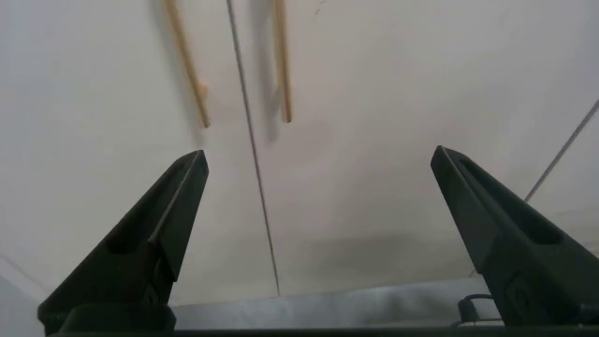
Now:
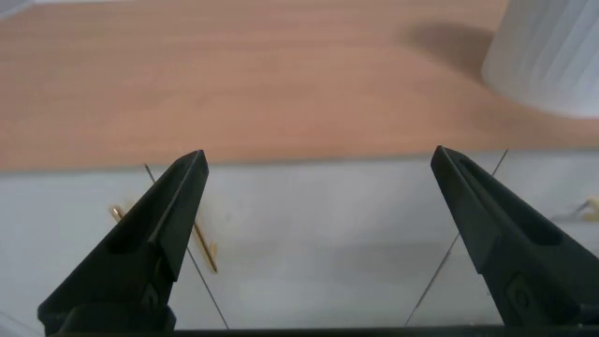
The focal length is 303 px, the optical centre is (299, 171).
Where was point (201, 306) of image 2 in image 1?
[253, 230]
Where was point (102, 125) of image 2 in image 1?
out of view
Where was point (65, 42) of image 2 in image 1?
out of view
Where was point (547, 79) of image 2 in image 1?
out of view
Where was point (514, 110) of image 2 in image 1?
out of view
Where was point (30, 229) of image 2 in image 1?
[18, 22]
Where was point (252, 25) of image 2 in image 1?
out of view
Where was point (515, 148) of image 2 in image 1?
out of view
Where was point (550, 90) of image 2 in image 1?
out of view
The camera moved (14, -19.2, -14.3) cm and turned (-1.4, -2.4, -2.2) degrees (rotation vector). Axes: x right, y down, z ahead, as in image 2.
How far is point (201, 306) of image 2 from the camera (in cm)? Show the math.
Same point in image 1: (253, 230)
Lens distortion: small
With the camera's turn undone = (253, 230) rotated by (1.4, 2.4, 2.2) degrees = (264, 220)
Disparity in y = 220 - 306 = -86 px
Pixels from centre = 220 - 171 = 49 px
Depth = (focal length * move down - pixels from centre * move ahead) / disparity = (303 * (-19.2) - 49 * (-14.3)) / (-86) = (-5817.6 - (-700.7)) / (-86) = -5116.9 / (-86) = 59.5 cm
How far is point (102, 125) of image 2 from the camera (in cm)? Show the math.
Same point in image 1: out of view, so can't triangulate
Depth: about 29.7 cm
